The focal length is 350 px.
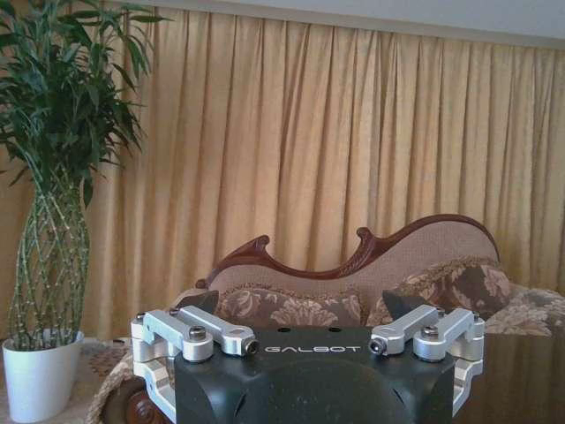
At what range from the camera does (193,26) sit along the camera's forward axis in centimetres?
236.7

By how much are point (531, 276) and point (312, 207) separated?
1.707 m

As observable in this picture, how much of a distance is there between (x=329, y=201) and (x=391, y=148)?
59.9 cm

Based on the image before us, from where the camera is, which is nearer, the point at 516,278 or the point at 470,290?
the point at 470,290

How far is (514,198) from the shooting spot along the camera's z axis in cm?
260.8

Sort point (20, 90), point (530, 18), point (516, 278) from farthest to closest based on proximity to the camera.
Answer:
point (516, 278) → point (530, 18) → point (20, 90)

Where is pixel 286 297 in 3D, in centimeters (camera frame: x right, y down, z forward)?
(1.1, 39.0, 168.7)

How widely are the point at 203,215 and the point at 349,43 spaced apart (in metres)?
1.597

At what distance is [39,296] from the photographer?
70.25 inches

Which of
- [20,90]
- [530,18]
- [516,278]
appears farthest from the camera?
[516,278]

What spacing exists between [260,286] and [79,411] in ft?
3.572

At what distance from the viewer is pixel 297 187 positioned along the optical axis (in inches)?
97.26

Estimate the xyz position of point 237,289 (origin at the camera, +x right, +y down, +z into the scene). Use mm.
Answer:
(-220, 345, 1656)

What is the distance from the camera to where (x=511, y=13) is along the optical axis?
6.744 feet

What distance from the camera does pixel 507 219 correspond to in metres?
2.619

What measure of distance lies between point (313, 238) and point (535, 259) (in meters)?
1.712

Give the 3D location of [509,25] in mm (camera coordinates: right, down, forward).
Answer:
(1427, -1211, 2185)

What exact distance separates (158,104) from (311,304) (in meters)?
1.682

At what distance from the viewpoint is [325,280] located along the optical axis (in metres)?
1.903

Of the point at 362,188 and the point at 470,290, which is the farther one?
the point at 362,188

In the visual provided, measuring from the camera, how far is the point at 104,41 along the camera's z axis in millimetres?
1879

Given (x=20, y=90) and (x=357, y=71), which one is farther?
(x=357, y=71)

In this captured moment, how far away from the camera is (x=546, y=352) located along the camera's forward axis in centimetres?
67.1
